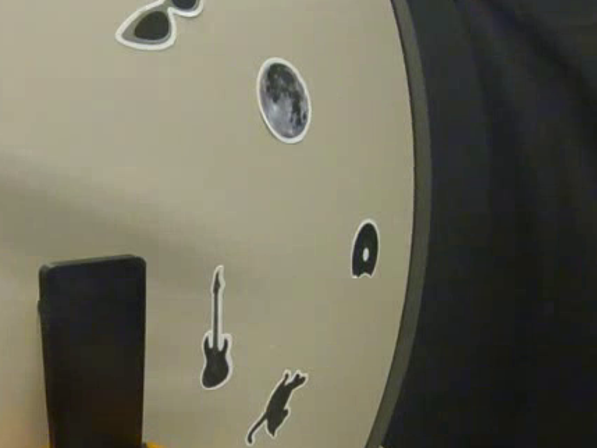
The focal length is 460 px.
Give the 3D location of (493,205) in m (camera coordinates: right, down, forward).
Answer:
(0.490, -0.060, 1.046)

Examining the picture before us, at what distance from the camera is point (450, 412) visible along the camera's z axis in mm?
1034

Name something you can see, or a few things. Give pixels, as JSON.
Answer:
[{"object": "black vertical handle", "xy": [93, 356]}]

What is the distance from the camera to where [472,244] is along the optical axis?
1.02 metres

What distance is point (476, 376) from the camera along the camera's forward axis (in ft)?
3.42

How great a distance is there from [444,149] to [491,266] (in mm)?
327

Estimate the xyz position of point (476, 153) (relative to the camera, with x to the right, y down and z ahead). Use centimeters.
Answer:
(44.4, -19.0, 102.8)

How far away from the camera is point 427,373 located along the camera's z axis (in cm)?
99.7

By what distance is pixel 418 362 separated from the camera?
98.4 cm

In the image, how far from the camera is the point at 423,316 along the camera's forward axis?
3.216 feet

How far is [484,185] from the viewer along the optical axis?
103.6 centimetres

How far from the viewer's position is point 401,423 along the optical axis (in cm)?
98.4
